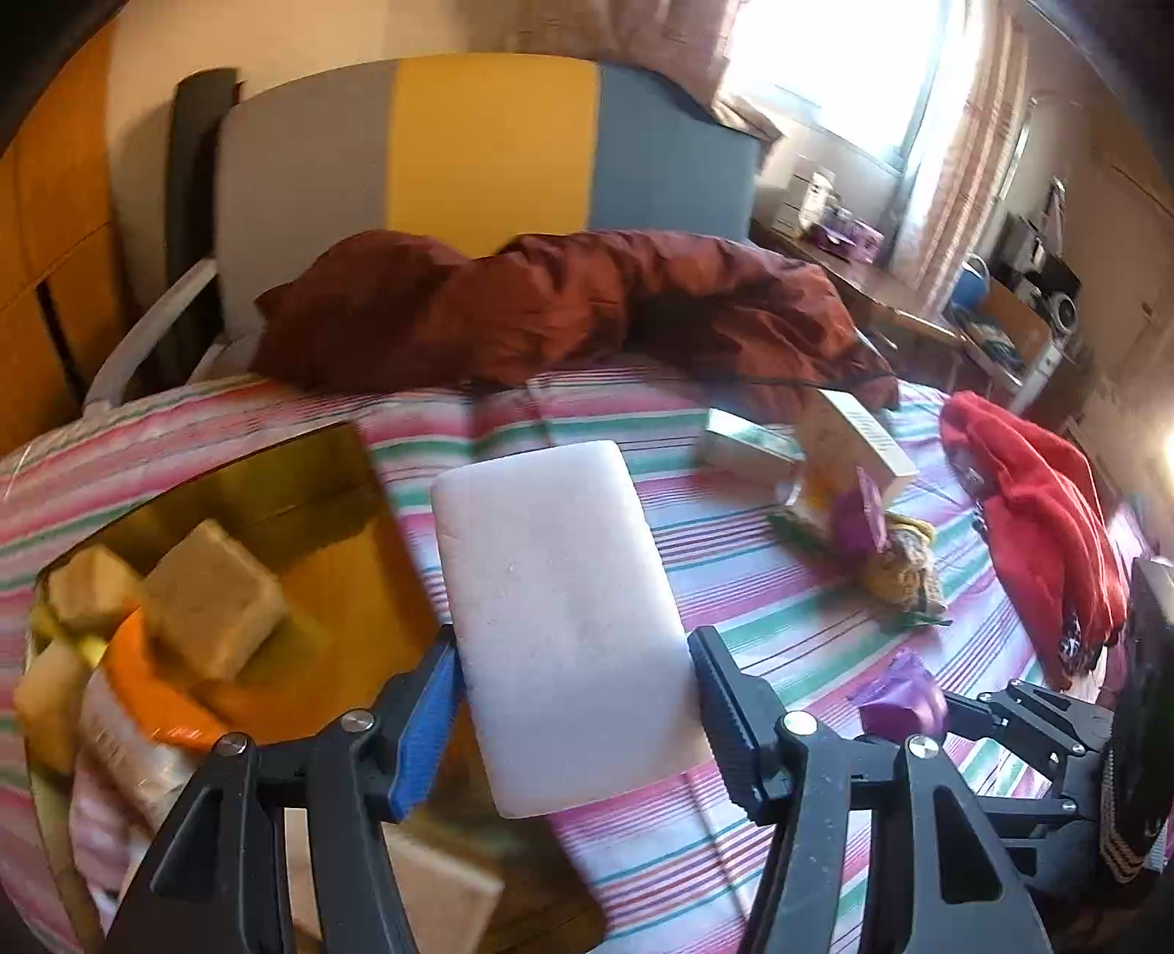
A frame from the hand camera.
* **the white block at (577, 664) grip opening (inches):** 2.2
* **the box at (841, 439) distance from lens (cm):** 30.1
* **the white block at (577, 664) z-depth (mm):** 103
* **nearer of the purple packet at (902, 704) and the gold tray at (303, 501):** purple packet
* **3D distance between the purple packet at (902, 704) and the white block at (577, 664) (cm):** 14.4
